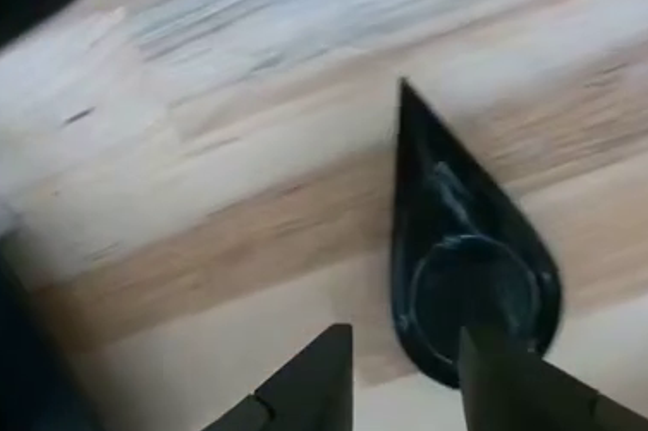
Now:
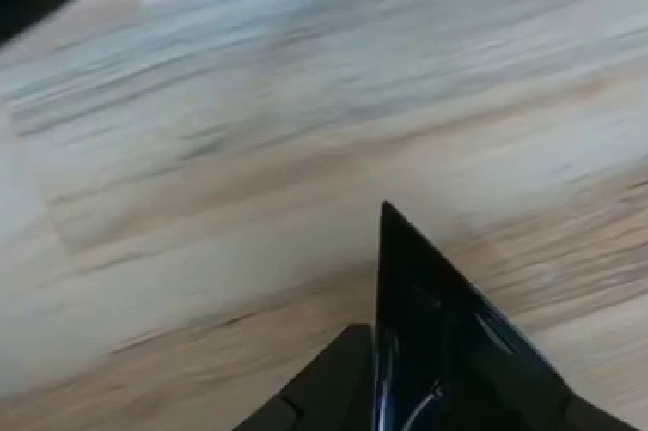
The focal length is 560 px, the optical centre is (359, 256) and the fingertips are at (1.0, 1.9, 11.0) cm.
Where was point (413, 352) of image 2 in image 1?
[420, 219]
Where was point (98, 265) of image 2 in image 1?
[200, 149]
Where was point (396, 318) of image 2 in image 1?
[406, 197]
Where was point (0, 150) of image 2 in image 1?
[134, 71]
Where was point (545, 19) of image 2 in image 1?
out of view
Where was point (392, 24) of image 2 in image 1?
out of view
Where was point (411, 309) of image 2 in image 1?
[419, 187]
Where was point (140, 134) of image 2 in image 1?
[224, 54]
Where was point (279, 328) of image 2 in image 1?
[327, 194]
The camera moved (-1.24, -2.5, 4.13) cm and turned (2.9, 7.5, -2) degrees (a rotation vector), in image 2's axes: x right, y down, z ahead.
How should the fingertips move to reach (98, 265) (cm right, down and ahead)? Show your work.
Same point in image 1: (200, 149)
Lens distortion: small
Without the rotation = (200, 149) rotated by (-2.9, -7.5, 2) degrees = (123, 167)
Parallax in y = 167 - 265 = -98 px
Pixels from centre = 167 - 256 = -89 px
Depth = (focal length · move down - pixels from centre · move ahead) / parallax = (560 · (-2.5) - (-89) · 4.13) / (-98) = (-1400 - (-367.57)) / (-98) = -1032.43 / (-98) = 10.5 cm
Right of the camera = (x - centre x) · depth / focal length = (98 - 359) · 10.5 / 560 = -4.9 cm
Down from the camera = (y - centre y) · depth / focal length = (265 - 256) · 10.5 / 560 = 0.2 cm
Offset = (right, down, depth) - fingertips = (-4.9, 0.2, 10.5) - (1.0, 1.9, 11.0) = (-5.9, -1.7, -0.5) cm
Between the fingers? no
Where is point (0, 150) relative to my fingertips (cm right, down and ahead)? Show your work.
Same point in image 1: (134, 71)
Lens distortion: small
Without the rotation = (134, 71) rotated by (-2.9, -7.5, 2) degrees = (55, 82)
Parallax in y = 82 - 150 = -68 px
Pixels from centre = 82 - 256 = -174 px
Depth = (focal length · move down - pixels from centre · move ahead) / parallax = (560 · (-2.5) - (-174) · 4.13) / (-68) = (-1400 - (-718.62)) / (-68) = -681.38 / (-68) = 10.0 cm
Right of the camera = (x - centre x) · depth / focal length = (0 - 359) · 10.0 / 560 = -6.4 cm
Down from the camera = (y - centre y) · depth / focal length = (150 - 256) · 10.0 / 560 = -1.9 cm
Offset = (right, down, depth) - fingertips = (-6.4, -1.9, 10.0) - (1.0, 1.9, 11.0) = (-7.4, -3.8, -1.0) cm
Between the fingers? no
